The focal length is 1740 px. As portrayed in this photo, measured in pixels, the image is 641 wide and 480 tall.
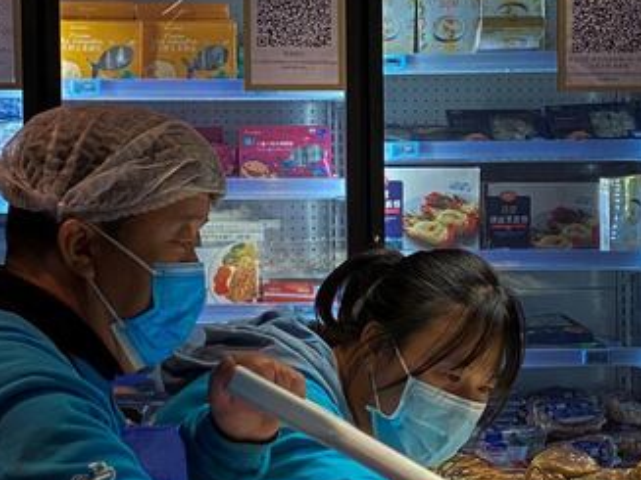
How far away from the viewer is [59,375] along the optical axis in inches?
62.8

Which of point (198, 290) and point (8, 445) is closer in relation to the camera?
point (8, 445)

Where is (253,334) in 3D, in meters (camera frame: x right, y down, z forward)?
(-0.09, 0.13, 2.33)

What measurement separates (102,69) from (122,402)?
3.10ft

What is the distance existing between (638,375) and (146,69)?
5.63 feet

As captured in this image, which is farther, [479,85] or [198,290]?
[479,85]

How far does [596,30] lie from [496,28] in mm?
342

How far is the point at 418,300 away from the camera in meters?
2.47

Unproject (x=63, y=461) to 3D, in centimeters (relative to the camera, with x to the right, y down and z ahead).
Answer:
(-22, 19, 152)

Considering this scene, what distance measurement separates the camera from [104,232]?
1767mm

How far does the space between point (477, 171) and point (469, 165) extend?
1.9 inches

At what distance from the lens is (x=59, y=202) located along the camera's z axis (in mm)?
1770

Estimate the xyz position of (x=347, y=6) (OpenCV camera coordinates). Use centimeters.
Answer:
(8, -64, 485)

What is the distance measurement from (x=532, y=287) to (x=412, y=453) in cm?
272

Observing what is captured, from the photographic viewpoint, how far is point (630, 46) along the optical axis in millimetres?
4878

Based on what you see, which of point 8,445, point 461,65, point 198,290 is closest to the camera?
point 8,445

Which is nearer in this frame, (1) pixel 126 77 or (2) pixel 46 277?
(2) pixel 46 277

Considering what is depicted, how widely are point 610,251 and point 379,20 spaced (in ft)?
3.01

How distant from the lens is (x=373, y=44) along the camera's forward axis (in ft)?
15.9

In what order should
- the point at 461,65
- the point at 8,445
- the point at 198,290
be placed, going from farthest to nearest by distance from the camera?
the point at 461,65 > the point at 198,290 > the point at 8,445

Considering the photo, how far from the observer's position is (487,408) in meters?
2.64

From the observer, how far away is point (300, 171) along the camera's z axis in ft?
16.5

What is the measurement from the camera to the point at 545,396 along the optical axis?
5.17 m
